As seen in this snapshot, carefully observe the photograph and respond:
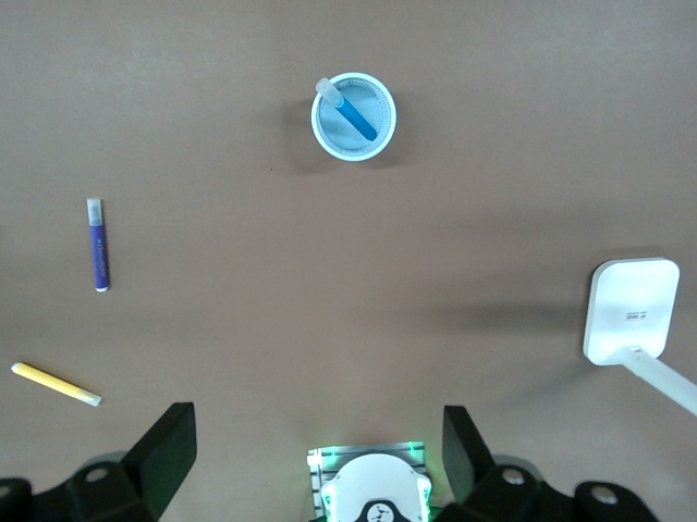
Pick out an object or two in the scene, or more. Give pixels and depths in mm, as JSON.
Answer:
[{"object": "blue marker", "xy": [354, 114], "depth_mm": 478}]

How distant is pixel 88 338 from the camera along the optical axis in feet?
2.059

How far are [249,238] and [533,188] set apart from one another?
0.394m

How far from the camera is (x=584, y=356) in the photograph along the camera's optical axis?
0.656 meters

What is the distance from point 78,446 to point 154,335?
0.257 m

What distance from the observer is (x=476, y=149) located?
0.553 m

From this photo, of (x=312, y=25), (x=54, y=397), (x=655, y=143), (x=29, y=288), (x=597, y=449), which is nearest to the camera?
(x=312, y=25)

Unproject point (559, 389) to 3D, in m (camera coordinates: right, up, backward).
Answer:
(0.336, -0.205, -0.675)

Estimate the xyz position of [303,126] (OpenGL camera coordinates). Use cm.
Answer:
(-6.1, 17.5, -54.0)

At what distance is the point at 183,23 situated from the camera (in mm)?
499

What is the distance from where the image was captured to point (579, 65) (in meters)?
0.523

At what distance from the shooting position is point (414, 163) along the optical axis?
0.557 metres

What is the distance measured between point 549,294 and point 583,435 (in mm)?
277

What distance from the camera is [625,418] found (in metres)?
0.696

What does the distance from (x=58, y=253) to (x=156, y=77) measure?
0.283 m

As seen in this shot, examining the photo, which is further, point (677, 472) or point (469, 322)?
point (677, 472)

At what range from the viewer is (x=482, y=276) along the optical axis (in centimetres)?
61.0

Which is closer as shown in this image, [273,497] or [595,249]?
[595,249]
